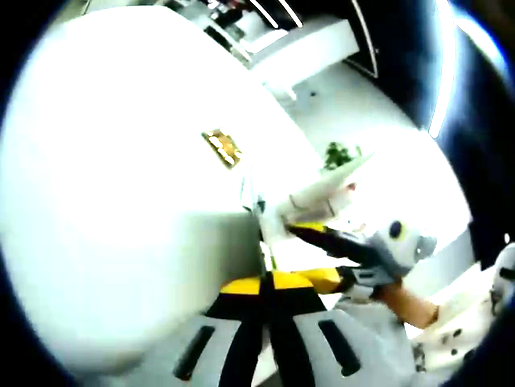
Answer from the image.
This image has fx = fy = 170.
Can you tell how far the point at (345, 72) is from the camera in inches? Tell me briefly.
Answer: Somewhere near 104.4 inches.
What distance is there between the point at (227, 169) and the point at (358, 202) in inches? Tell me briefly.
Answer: Roughly 97.5 inches.
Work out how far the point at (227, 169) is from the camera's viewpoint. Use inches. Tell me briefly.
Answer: 8.4 inches or so.
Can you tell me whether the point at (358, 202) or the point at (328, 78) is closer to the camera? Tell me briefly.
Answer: The point at (358, 202), by the look of it.
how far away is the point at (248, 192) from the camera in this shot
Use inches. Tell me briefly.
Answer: About 9.0 inches.
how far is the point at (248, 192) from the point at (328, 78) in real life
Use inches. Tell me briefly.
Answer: Just about 151.9 inches.
